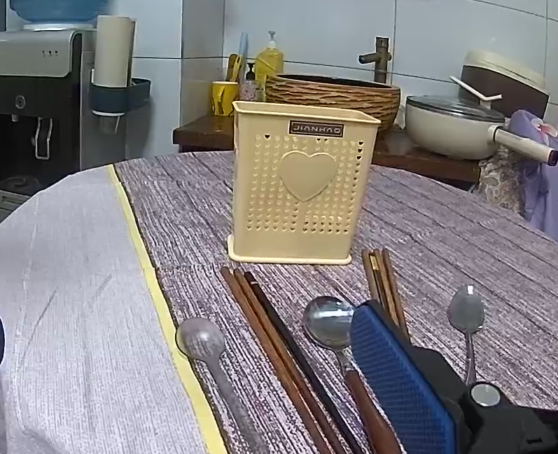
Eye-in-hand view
range the surface at x=378, y=78 to the surface at x=122, y=449: 1.285 meters
closest to lens, the surface at x=396, y=277 or the surface at x=376, y=15: The surface at x=396, y=277
measured depth of the surface at x=111, y=380: 0.255 meters
the surface at x=378, y=78 camera distance: 1.278 meters
the surface at x=396, y=277–the surface at x=376, y=15 distance: 1.126 meters
depth reading for the surface at x=43, y=153: 0.898 meters
the surface at x=122, y=449 distance from viewpoint: 0.205 meters
sensor-to-surface at x=117, y=245 distance: 0.428 meters
